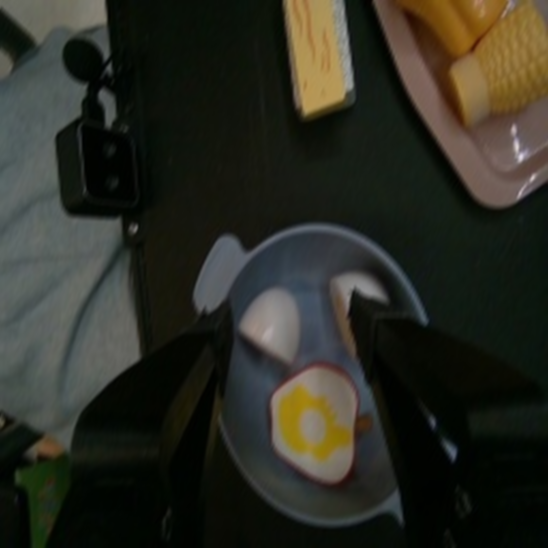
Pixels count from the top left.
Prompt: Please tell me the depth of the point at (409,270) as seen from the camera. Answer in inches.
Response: 8.4 inches

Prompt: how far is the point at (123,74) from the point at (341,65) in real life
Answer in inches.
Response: 6.9 inches

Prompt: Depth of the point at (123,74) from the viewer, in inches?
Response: 10.4 inches

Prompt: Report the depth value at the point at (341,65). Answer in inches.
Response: 7.8 inches

